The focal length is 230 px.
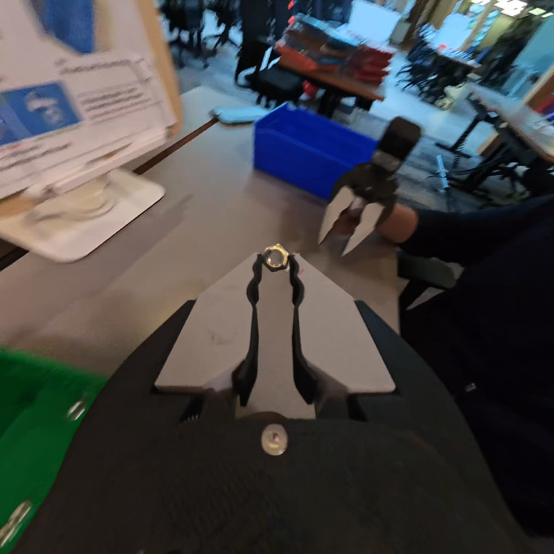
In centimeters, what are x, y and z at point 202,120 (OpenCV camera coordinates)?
(-22.4, -47.3, 70.2)

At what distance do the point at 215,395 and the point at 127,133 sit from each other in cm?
39.7

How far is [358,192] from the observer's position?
0.36 meters

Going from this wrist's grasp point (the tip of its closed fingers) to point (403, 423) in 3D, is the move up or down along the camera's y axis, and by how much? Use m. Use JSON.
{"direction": "down", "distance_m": 0.050}

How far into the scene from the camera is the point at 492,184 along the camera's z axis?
2.92 meters

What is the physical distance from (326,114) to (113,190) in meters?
2.11

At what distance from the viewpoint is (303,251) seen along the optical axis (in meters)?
0.47

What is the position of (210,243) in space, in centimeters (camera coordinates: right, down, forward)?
(-12.1, -6.1, 42.4)

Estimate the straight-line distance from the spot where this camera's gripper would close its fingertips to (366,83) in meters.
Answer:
2.06

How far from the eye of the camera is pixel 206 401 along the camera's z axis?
6.1 centimetres

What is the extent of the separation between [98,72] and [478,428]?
0.69 metres

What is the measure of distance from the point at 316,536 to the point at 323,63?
6.671 ft

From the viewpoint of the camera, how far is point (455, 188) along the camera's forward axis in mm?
2708

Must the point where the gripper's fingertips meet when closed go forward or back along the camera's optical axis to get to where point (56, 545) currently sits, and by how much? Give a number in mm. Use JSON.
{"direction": "back", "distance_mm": 115}

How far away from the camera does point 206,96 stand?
0.81 m

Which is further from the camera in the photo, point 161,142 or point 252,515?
point 161,142

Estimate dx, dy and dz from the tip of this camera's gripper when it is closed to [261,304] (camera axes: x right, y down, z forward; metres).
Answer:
(-0.024, 0.058, 0.220)

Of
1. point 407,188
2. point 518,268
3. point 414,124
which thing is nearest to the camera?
point 414,124

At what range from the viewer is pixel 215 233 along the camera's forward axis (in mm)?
442

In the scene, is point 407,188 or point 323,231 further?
point 407,188

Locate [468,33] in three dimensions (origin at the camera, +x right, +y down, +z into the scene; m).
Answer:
(3.785, -4.814, 4.603)

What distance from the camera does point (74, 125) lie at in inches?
10.54

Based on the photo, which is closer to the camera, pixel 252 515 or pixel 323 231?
pixel 252 515

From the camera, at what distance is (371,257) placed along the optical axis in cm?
49.8

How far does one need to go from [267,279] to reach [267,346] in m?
0.12

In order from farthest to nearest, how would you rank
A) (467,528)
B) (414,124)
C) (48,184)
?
1. (414,124)
2. (48,184)
3. (467,528)

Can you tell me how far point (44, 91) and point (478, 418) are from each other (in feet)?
2.21
